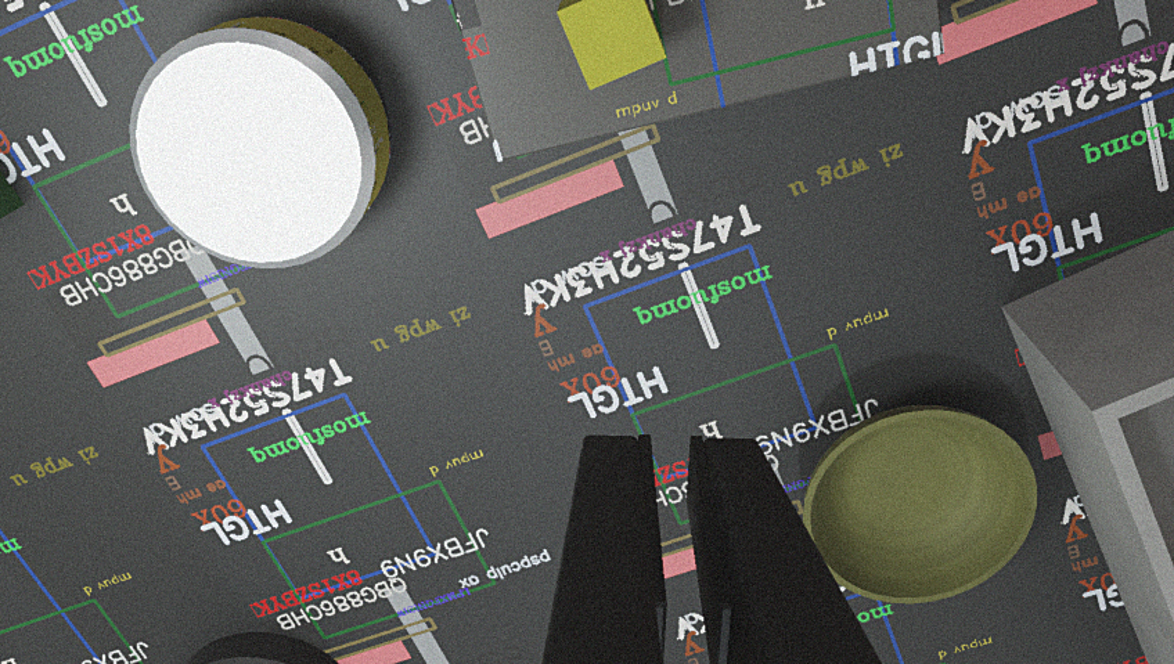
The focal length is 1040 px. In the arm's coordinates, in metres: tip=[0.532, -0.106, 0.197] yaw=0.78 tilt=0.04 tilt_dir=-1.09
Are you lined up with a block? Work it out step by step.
Block: pixel (611, 38)
Going straight down, the gripper lands at: (634, 98)
Error right in the picture: about -0.007 m
Error up in the picture: about 0.021 m
Picture right, in the arm's axes = (cos(yaw), sin(yaw)) = (cos(0.78), sin(0.78)) = (0.711, 0.703)
Picture up, in the arm's axes = (-sin(yaw), cos(yaw)) = (-0.703, 0.711)
Move = error right * picture right + error up * picture up = -0.007 * (0.711, 0.703) + 0.021 * (-0.703, 0.711) = (-0.020, 0.010) m
Goal = tip + move = (0.532, -0.106) + (-0.020, 0.010) = (0.512, -0.096) m
Length of the move = sqrt((-0.020)^2 + 0.010^2) = 0.022 m
Lined up (within 0.02 m)? 0.022 >= 0.02, so no
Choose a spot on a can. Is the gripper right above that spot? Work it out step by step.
Can: pixel (260, 141)
Going straight down, the gripper lands at: (634, 98)
Error right in the picture: about -0.126 m
Error up in the picture: about -0.023 m
Picture right, in the arm's axes = (cos(yaw), sin(yaw)) = (cos(0.78), sin(0.78)) = (0.711, 0.703)
Picture up, in the arm's axes = (-sin(yaw), cos(yaw)) = (-0.703, 0.711)
Move = error right * picture right + error up * picture up = -0.126 * (0.711, 0.703) + (-0.023) * (-0.703, 0.711) = (-0.073, -0.105) m
Goal = tip + move = (0.532, -0.106) + (-0.073, -0.105) = (0.459, -0.211) m
Length of the move = sqrt((-0.073)^2 + (-0.105)^2) = 0.128 m
Lined up (within 0.02 m)? 0.128 >= 0.02, so no
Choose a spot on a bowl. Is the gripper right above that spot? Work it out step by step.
Bowl: pixel (919, 504)
Going straight down, the gripper lands at: (634, 98)
Error right in the picture: about 0.131 m
Error up in the picture: about -0.182 m
Picture right, in the arm's axes = (cos(yaw), sin(yaw)) = (cos(0.78), sin(0.78)) = (0.711, 0.703)
Picture up, in the arm's axes = (-sin(yaw), cos(yaw)) = (-0.703, 0.711)
Move = error right * picture right + error up * picture up = 0.131 * (0.711, 0.703) + (-0.182) * (-0.703, 0.711) = (0.221, -0.037) m
Goal = tip + move = (0.532, -0.106) + (0.221, -0.037) = (0.753, -0.143) m
Length of the move = sqrt(0.221^2 + (-0.037)^2) = 0.224 m
Lined up (within 0.02 m)? 0.224 >= 0.02, so no
